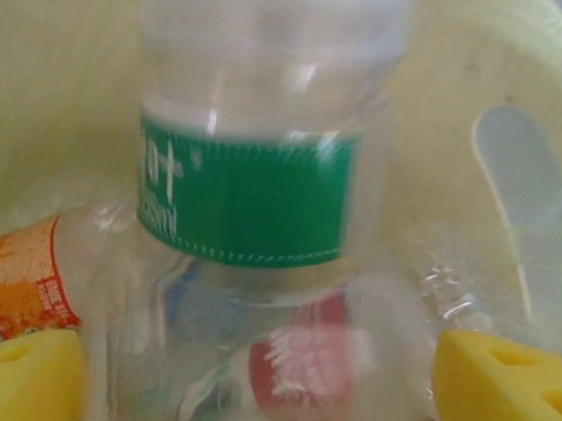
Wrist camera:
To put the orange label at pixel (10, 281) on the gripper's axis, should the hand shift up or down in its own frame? down
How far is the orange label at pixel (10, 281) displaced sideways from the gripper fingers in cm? left: 11.7 cm
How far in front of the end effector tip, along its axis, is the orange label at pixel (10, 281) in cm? 13.4 cm
